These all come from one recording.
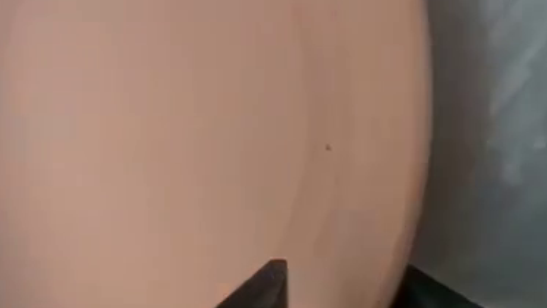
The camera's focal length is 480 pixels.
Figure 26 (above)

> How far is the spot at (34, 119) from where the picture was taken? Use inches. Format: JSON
{"answer_in": 7.5}
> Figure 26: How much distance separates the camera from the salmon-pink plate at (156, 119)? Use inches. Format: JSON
{"answer_in": 5.9}
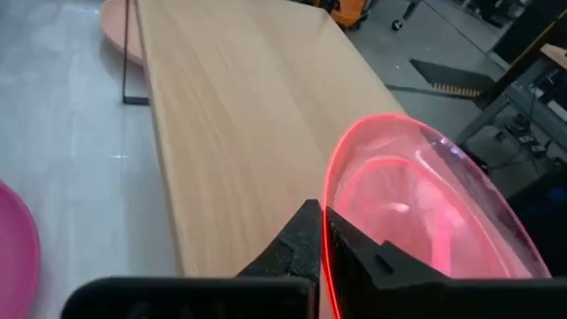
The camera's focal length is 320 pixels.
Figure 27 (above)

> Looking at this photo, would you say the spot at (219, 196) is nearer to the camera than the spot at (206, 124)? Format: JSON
{"answer": true}
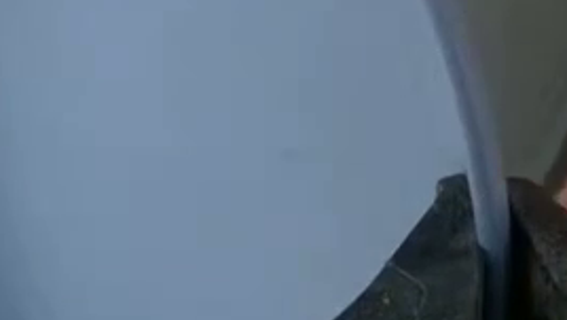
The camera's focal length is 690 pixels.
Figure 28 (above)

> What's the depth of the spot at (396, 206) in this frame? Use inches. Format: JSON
{"answer_in": 4.7}
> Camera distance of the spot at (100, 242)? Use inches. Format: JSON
{"answer_in": 7.8}
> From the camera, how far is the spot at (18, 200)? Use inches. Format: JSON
{"answer_in": 8.7}
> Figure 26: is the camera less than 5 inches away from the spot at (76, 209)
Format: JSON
{"answer": false}
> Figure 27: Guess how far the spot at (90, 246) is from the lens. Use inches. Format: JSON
{"answer_in": 9.5}
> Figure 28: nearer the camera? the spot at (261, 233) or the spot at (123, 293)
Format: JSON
{"answer": "spot at (261, 233)"}
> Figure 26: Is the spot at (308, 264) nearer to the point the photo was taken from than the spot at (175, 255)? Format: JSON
{"answer": true}
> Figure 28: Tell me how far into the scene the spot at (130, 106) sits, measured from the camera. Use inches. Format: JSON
{"answer_in": 6.9}
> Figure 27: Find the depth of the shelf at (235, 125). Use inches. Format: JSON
{"answer_in": 6.8}
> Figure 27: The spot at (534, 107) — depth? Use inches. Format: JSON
{"answer_in": 79.2}
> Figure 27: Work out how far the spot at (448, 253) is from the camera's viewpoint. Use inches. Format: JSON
{"answer_in": 5.9}
